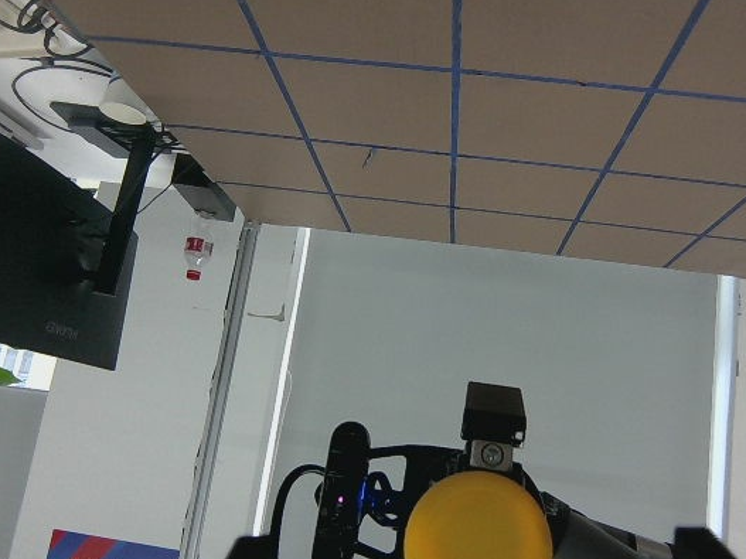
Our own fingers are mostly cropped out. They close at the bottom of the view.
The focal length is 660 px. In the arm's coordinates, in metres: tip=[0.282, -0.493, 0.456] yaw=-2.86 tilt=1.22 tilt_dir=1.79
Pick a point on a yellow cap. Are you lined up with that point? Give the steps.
Yellow cap: pixel (477, 546)
Going straight down, the gripper lands: above the picture
Offset right in the picture ≈ 0.011 m
Offset up in the picture ≈ -0.119 m
Picture right, in the arm's axes = (cos(yaw), sin(yaw)) = (cos(-2.86), sin(-2.86)) = (-0.961, -0.278)
Picture up, in the arm's axes = (-sin(yaw), cos(yaw)) = (0.278, -0.961)
Move = offset right × picture right + offset up × picture up = 0.011 × (-0.961, -0.278) + (-0.119) × (0.278, -0.961) = (-0.044, 0.111) m
New position = tip + move = (0.282, -0.493) + (-0.044, 0.111) = (0.238, -0.382) m
Length of the move = √((-0.044)² + 0.111²) = 0.119 m
Lined up (within 0.02 m)? 0.119 ≥ 0.02, so no
